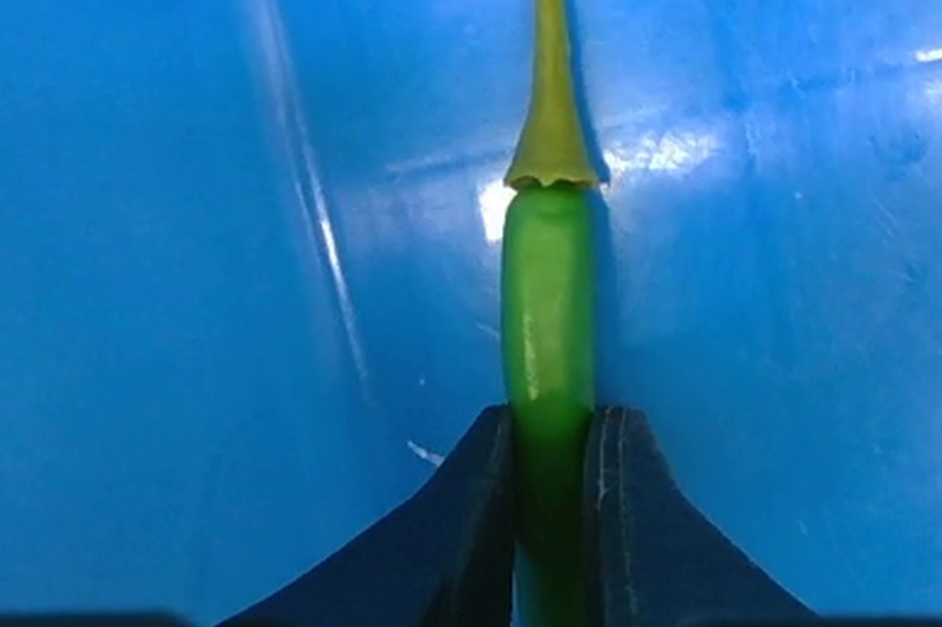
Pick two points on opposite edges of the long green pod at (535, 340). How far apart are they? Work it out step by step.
True size ≈ 1.1 cm
Endpoints: (503, 340), (591, 340)
Size in the image = 591 - 503 = 88 px
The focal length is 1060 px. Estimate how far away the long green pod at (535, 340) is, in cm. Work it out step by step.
Distance from the camera = focal length * true size / size in the image = 1060 * 1.1 / 88 = 13.2 cm
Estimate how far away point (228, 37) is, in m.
0.148
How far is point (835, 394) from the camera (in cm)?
14.9
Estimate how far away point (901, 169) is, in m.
0.143
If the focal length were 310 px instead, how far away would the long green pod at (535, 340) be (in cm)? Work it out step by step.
Distance from the camera = focal length * true size / size in the image = 310 * 1.1 / 88 = 3.9 cm
